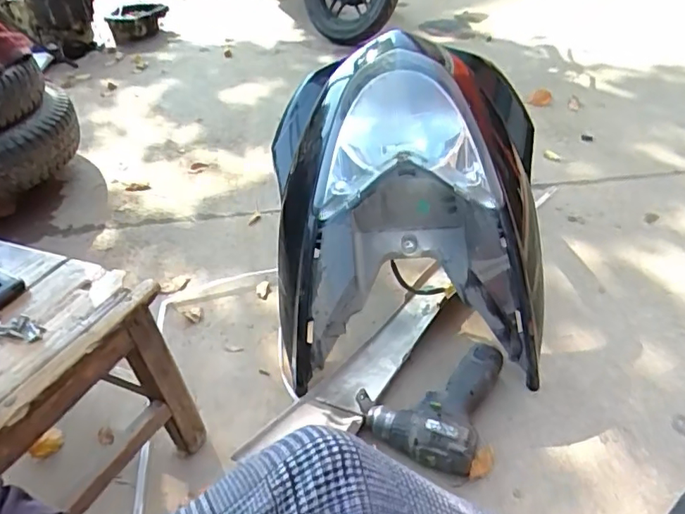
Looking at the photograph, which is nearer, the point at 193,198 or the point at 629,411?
the point at 629,411

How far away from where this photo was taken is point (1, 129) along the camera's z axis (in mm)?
1307

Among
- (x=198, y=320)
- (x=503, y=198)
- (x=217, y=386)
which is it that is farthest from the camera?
(x=198, y=320)

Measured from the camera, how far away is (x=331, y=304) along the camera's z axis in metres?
0.76

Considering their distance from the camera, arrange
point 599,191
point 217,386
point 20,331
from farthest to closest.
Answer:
point 599,191, point 217,386, point 20,331

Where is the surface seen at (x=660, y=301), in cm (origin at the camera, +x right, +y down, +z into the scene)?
(49.9, 6.9, 87.6)

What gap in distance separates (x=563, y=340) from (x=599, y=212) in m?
0.32

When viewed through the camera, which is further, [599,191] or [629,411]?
[599,191]

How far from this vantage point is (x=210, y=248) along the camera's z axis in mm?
1119

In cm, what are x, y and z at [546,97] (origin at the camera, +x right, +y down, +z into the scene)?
(46.2, -36.1, 126.5)

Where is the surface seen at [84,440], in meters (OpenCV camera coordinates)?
(-0.364, 0.259, 0.788)

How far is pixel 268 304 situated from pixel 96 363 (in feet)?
1.42

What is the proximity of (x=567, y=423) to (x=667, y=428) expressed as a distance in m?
0.12

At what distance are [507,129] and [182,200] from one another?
736 mm

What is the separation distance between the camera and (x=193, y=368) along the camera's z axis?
2.824 feet

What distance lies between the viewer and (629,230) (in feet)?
3.29

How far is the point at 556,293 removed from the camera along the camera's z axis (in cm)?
90.1

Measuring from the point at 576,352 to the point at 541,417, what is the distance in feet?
0.43

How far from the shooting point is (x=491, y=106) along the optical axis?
101.0cm

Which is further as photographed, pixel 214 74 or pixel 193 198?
pixel 214 74

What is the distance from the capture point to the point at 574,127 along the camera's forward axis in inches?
48.95

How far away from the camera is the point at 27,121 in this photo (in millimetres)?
1345

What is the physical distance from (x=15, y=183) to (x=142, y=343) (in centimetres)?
86.5
